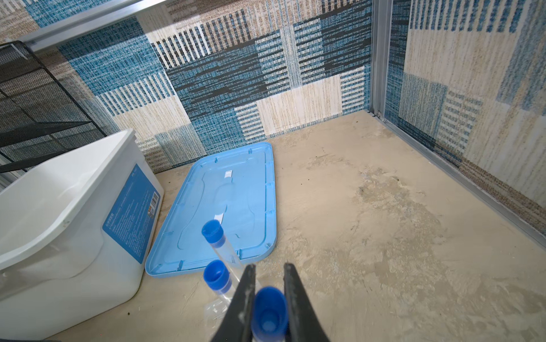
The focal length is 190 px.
If the blue cap at [217, 273] were put where the blue lid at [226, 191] is and the blue lid where the blue cap at [217, 273] is, would the blue lid be moving toward the camera?
A. yes
B. no

A

In a depth map coloured red for near and blue for far, would the blue lid be redder than the blue cap at [217, 273]?
A. no
B. yes

A

